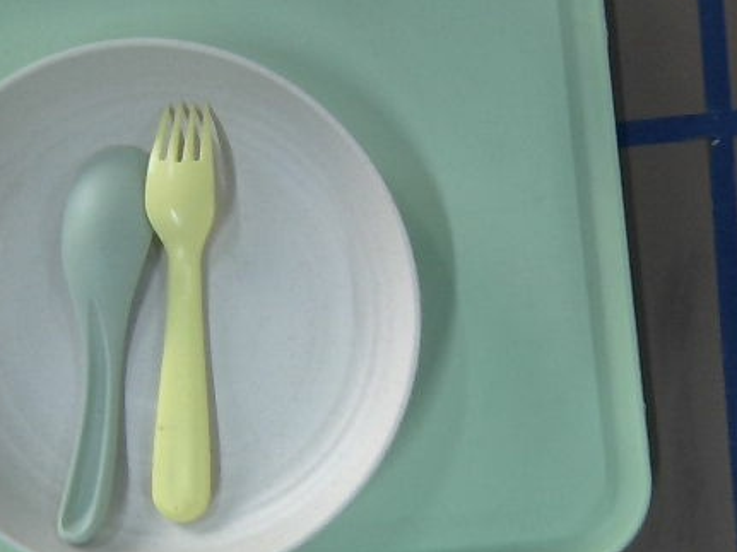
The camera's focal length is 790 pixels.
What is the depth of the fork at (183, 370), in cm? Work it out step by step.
Physical span ~ 16.1 cm
Edge pixels: (183, 105), (183, 523)
Span in pixels = 523 - 105 = 418 px
Distance from the camera = focal length * physical span / span in pixels = 790 * 16.1 / 418 = 30.4 cm
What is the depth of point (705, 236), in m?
0.306
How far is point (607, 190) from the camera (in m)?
0.306
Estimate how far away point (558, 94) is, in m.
0.307
